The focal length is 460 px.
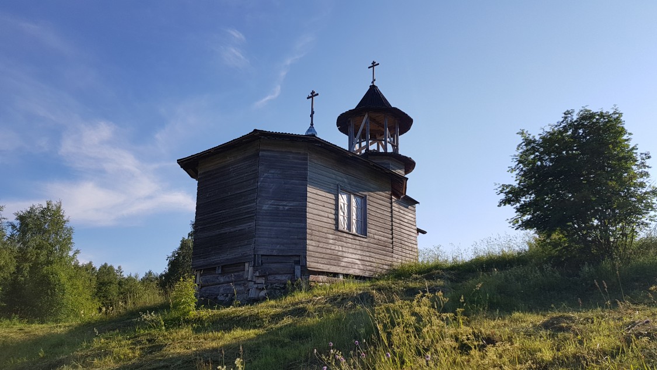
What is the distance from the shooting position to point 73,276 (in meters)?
30.5

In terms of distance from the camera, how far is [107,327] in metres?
12.2

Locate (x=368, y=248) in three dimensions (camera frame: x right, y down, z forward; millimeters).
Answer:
(1460, 2285, 16844)

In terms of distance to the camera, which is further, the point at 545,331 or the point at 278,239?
the point at 278,239

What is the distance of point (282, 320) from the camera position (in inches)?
375

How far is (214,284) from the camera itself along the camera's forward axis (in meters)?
14.7

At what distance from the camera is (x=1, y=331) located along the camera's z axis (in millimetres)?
13602

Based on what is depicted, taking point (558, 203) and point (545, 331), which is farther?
point (558, 203)

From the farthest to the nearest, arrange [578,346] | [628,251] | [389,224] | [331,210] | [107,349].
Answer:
[389,224], [331,210], [628,251], [107,349], [578,346]

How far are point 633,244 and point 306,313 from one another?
368 inches

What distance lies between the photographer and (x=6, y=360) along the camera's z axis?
31.4 ft

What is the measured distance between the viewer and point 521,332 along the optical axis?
635cm

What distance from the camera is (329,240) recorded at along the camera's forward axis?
1522cm

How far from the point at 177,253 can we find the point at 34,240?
341 inches

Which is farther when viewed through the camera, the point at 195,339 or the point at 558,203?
the point at 558,203

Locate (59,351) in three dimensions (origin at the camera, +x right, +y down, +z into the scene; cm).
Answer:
(-548, 340, 948)

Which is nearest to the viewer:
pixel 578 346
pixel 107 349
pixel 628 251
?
pixel 578 346

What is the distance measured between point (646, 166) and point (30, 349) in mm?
16418

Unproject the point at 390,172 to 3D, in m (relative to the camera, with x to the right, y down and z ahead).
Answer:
(2.42, -0.48, 18.17)

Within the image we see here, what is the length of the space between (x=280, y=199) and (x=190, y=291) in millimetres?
4697

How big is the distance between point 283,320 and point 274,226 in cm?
505

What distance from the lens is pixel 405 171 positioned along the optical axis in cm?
2462

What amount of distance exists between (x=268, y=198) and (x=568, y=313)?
29.9 feet
